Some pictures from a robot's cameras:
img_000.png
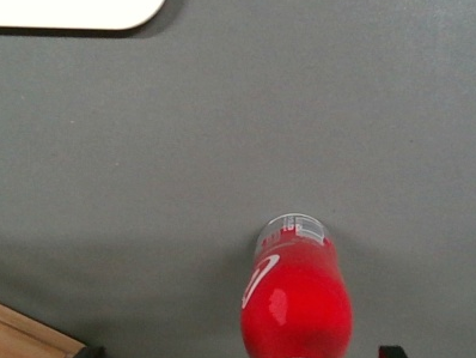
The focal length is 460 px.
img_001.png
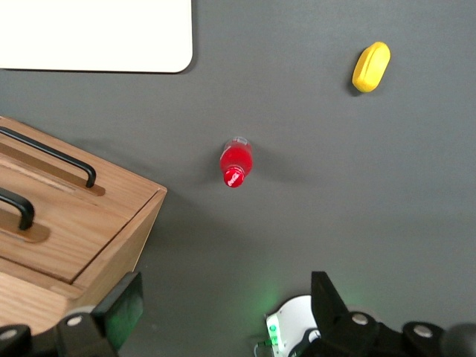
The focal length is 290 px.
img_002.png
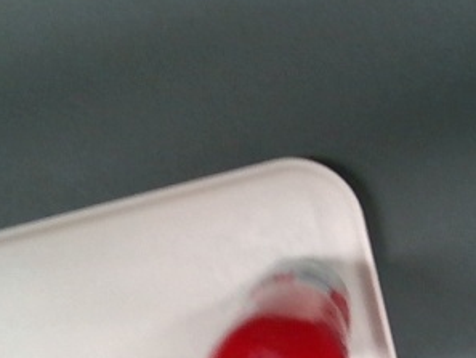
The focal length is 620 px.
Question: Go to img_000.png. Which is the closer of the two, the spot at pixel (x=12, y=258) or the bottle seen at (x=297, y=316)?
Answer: The bottle seen at (x=297, y=316)

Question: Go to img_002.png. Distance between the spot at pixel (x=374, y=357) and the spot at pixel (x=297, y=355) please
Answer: 115 mm

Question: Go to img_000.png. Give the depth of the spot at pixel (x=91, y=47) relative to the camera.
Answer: 303 mm

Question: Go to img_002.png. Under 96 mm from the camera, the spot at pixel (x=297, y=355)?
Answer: No

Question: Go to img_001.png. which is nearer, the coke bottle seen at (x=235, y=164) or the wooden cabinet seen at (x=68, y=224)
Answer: The wooden cabinet

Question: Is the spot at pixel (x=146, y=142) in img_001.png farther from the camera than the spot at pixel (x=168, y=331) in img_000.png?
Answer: Yes

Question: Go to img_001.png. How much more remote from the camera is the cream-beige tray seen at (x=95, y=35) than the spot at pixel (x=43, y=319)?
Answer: 219 mm

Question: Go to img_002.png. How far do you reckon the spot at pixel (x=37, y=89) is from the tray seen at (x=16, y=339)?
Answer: 129 mm

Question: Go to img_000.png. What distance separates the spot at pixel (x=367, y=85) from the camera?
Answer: 292 mm

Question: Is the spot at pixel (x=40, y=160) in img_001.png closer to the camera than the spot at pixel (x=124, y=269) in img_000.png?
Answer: No

